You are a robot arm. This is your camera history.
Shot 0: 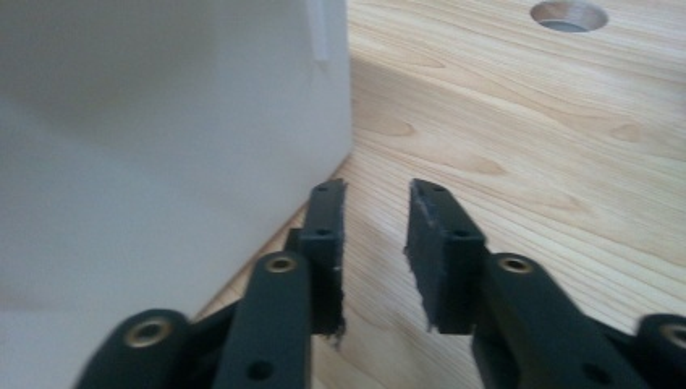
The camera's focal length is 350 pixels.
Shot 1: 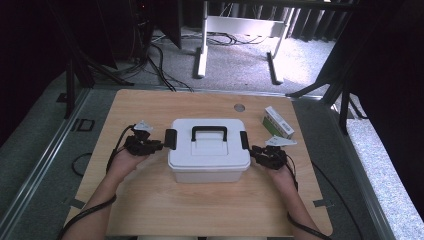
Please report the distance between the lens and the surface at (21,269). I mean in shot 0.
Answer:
3.0 inches
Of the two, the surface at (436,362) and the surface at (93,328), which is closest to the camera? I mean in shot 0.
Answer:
The surface at (93,328)
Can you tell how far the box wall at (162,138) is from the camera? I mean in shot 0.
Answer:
3.6 inches
